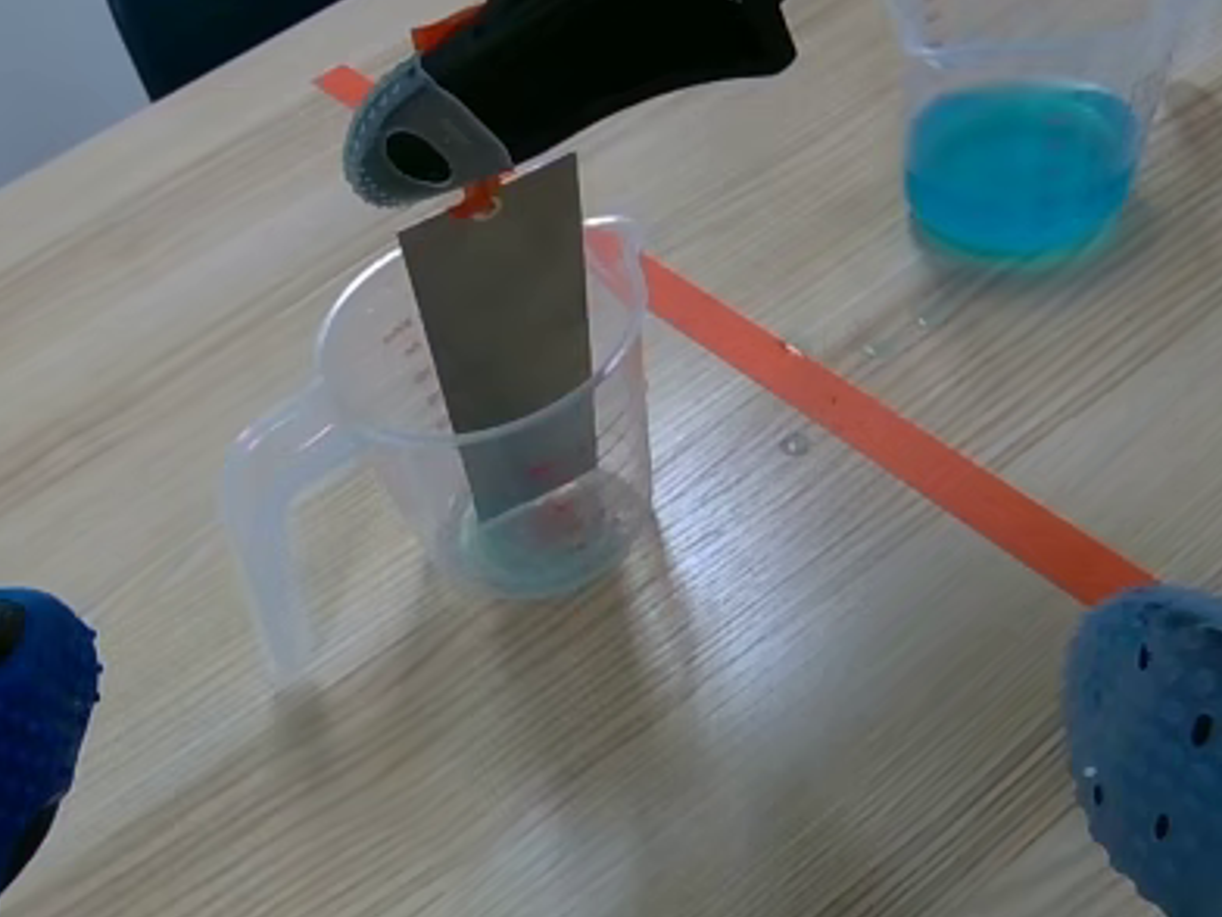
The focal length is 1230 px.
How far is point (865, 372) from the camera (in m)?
0.41
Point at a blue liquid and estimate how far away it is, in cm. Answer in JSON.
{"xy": [1017, 176], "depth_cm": 40.4}
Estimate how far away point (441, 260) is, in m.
0.28
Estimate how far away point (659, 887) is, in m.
0.32
